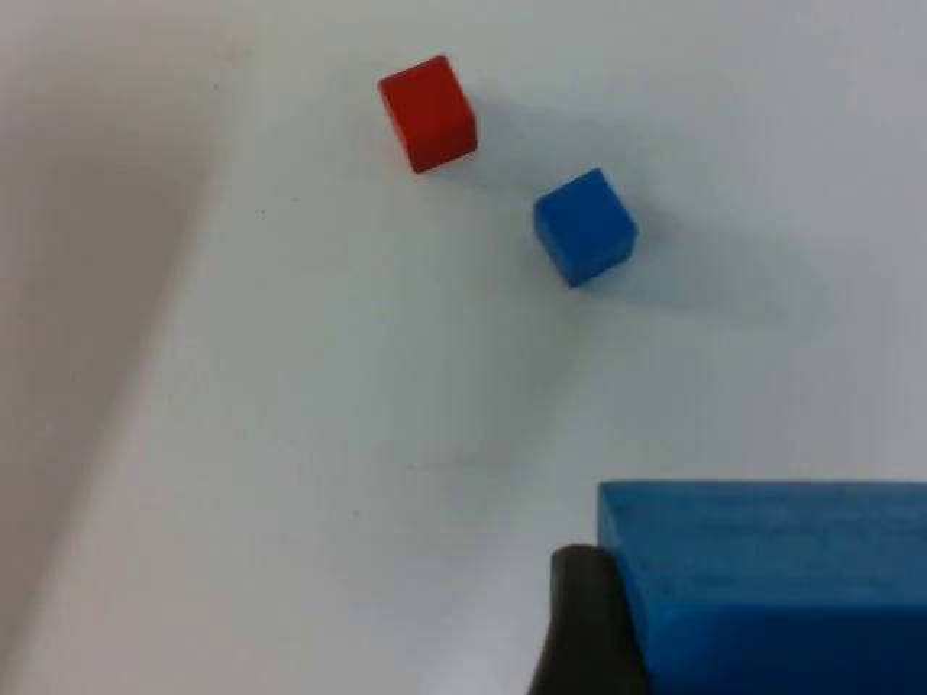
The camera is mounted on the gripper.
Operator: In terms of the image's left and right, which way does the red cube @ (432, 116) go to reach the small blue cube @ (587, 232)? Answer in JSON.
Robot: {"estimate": "right"}
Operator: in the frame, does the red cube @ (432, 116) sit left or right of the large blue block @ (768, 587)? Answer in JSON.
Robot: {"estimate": "left"}
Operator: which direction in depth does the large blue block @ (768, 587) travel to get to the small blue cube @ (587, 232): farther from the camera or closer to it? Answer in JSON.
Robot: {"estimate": "farther"}
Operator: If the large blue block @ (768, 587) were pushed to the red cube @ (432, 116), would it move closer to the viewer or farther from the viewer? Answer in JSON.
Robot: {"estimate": "farther"}
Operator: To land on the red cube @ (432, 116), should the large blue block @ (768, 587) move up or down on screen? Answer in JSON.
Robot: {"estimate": "up"}
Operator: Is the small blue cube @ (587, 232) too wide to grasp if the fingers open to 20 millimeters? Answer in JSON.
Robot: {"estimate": true}
